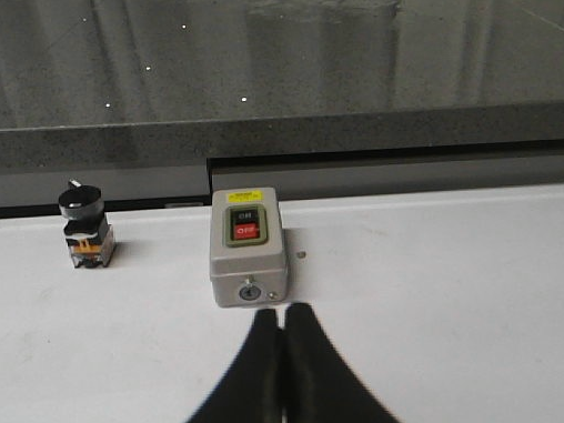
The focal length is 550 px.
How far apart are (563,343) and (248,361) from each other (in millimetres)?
373

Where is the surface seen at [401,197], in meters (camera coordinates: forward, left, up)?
(0.564, -0.123, 0.015)

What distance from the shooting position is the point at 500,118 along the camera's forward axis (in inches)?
20.58

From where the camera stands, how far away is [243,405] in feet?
0.250

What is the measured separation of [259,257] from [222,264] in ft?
0.092

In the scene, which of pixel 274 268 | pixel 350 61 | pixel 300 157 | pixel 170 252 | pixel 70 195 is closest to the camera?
pixel 274 268

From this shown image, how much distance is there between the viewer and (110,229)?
0.491 meters

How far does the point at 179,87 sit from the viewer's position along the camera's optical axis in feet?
1.943

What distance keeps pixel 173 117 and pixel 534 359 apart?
0.363 meters

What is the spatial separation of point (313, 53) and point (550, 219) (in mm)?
335

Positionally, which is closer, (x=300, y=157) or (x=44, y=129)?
(x=44, y=129)

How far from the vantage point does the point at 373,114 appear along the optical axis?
1.687 feet

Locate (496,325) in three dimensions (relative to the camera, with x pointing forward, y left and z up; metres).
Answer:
(0.409, -0.158, -0.084)

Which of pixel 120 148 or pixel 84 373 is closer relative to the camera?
pixel 84 373

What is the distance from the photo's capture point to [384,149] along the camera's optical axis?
57.2 cm

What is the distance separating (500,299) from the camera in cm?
43.3

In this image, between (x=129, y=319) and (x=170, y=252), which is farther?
(x=170, y=252)

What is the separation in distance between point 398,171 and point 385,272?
138mm

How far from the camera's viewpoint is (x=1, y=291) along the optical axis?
458 mm

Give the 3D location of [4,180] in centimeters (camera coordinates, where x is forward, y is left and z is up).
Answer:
(54.0, 27.3, 3.1)

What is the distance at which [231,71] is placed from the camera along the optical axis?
0.632 metres

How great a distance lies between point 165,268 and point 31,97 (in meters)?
0.253

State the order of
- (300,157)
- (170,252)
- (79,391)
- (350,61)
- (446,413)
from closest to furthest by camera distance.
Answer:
1. (446,413)
2. (79,391)
3. (170,252)
4. (300,157)
5. (350,61)
